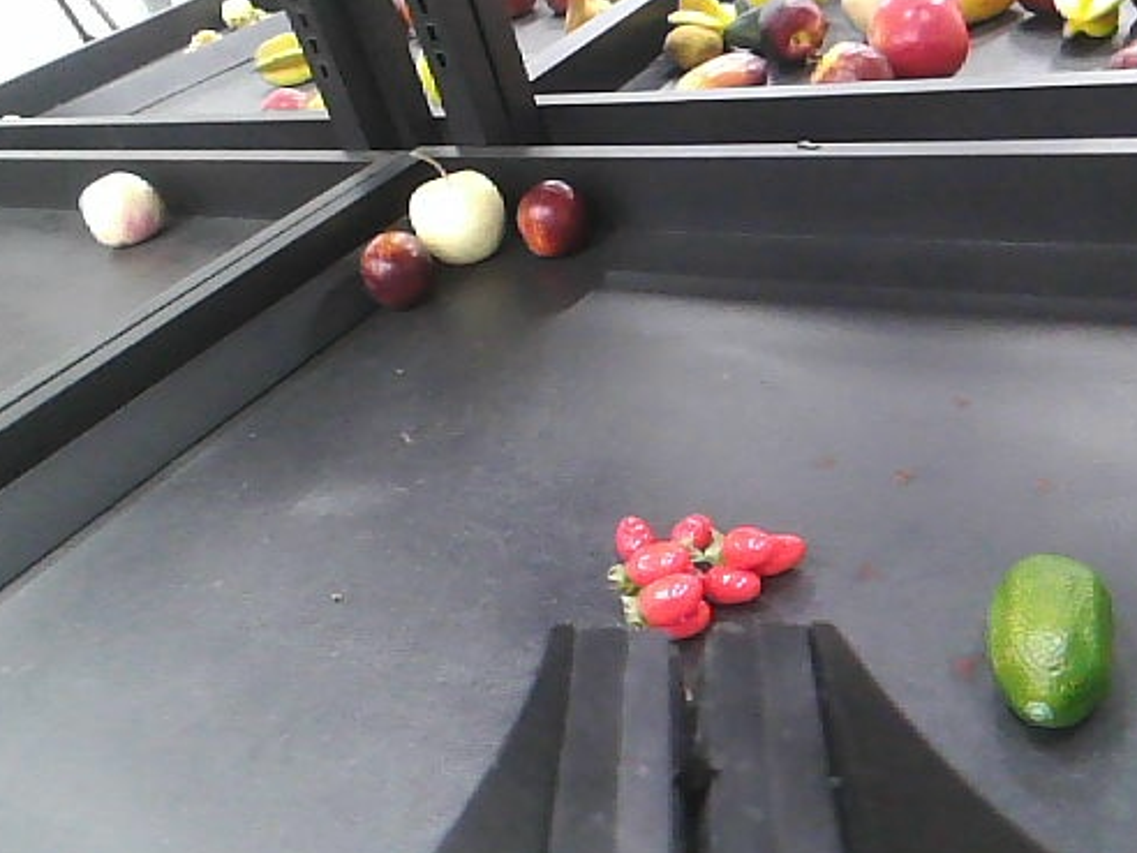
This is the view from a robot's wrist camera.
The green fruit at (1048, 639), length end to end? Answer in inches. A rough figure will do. about 3 in
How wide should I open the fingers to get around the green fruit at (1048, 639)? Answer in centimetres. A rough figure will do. about 5 cm
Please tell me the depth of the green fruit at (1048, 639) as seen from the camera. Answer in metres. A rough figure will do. about 0.46 m
